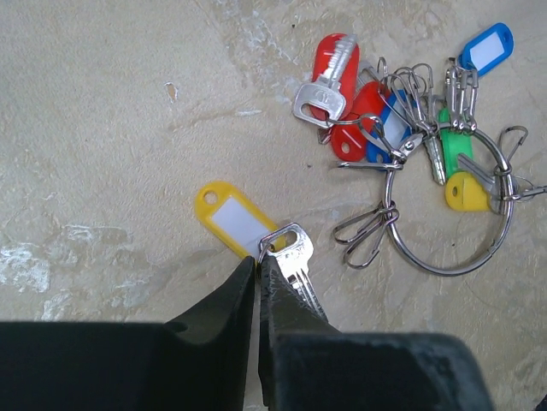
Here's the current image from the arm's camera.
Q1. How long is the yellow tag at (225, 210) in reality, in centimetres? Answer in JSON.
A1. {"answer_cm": 3.5}

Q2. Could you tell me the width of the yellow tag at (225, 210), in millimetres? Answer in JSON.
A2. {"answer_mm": 22}

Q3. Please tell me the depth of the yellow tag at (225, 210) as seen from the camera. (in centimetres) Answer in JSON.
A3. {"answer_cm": 15.2}

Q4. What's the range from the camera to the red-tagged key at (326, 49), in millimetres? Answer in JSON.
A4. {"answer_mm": 170}

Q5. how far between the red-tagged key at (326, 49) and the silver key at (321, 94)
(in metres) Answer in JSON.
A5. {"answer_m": 0.024}

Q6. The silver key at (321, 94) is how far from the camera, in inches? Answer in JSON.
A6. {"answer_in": 6.7}

